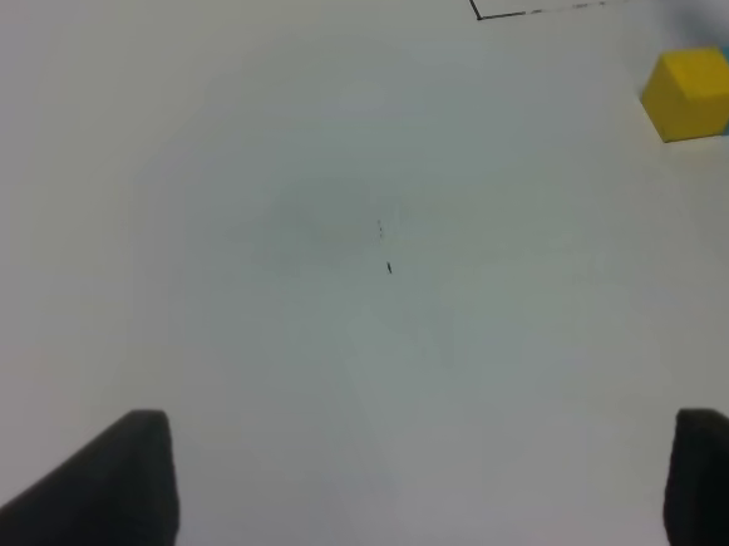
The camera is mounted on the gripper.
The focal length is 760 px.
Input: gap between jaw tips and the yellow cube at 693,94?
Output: It's 377 mm.
